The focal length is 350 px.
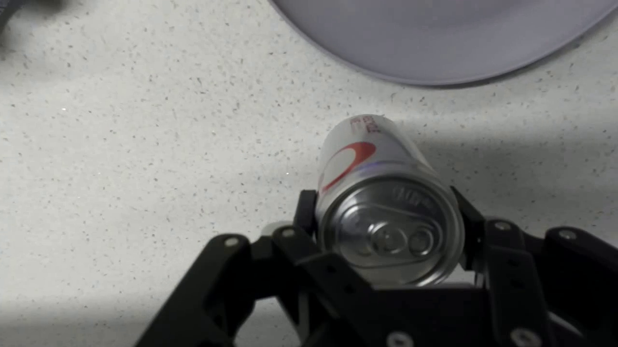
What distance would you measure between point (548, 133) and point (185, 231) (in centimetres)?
29.7

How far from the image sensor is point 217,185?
0.953 feet

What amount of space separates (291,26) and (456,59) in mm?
108

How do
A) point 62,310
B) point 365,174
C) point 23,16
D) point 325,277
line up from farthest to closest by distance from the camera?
point 62,310 > point 23,16 > point 365,174 > point 325,277

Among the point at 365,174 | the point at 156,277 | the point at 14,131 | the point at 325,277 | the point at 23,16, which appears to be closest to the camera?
the point at 325,277

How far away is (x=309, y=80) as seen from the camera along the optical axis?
251mm

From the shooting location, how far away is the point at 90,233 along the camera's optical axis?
0.322m

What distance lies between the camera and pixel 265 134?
0.269 m

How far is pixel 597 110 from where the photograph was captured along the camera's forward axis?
0.791 feet

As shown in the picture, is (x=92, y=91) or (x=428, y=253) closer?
(x=428, y=253)

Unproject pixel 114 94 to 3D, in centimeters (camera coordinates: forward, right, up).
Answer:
(26.7, -15.0, 5.7)

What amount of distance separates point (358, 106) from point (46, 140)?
0.253m

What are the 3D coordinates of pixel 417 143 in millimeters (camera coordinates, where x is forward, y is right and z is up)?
(262, 78, 19)

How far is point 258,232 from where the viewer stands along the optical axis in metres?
0.305

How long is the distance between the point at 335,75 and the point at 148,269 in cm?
24.8

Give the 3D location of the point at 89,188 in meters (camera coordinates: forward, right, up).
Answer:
(0.302, -0.191, -0.016)

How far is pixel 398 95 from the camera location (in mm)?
249

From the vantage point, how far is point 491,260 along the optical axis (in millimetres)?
94

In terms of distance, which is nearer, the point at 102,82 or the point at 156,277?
the point at 102,82

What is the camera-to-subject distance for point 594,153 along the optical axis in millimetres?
253

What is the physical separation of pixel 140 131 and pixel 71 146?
63 mm

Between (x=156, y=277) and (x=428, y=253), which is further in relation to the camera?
(x=156, y=277)

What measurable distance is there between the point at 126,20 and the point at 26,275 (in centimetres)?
27.9
